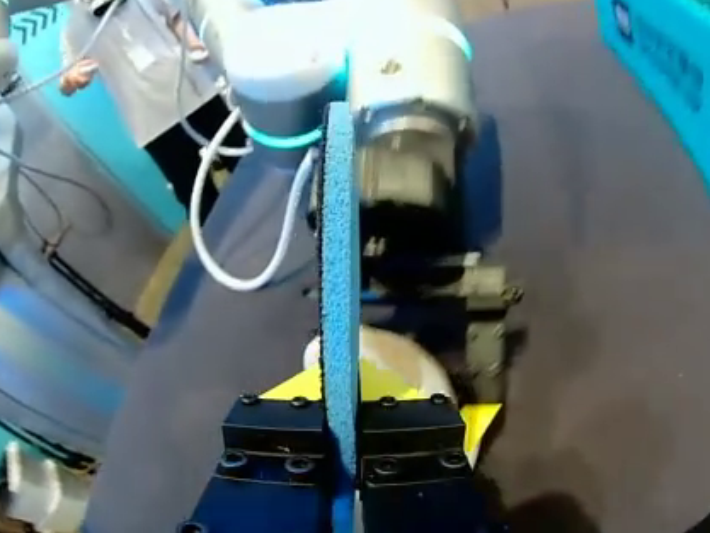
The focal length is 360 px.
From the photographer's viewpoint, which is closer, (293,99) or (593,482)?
(593,482)

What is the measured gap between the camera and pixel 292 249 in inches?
15.59

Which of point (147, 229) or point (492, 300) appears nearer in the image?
point (492, 300)

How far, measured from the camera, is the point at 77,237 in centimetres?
175.4

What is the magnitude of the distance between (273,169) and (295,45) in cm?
30.7

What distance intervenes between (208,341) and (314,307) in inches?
5.35

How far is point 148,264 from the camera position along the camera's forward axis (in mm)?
2211

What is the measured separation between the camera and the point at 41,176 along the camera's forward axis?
4.926 ft

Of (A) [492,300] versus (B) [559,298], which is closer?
(A) [492,300]

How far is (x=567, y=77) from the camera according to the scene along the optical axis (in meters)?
0.348

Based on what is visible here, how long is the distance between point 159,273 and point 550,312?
2.454 metres

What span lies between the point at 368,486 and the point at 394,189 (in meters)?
0.115

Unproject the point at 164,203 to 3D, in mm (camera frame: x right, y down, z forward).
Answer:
(-1387, -433, 2321)

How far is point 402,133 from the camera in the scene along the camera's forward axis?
19.4 centimetres

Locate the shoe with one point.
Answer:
[377,363]

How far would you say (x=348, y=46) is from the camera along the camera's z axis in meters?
0.241

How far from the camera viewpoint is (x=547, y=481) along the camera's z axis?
165 mm

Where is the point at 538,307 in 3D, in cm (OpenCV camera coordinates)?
(13.1, 3.2, 23.3)

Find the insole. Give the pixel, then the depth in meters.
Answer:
(339,254), 0.082 meters
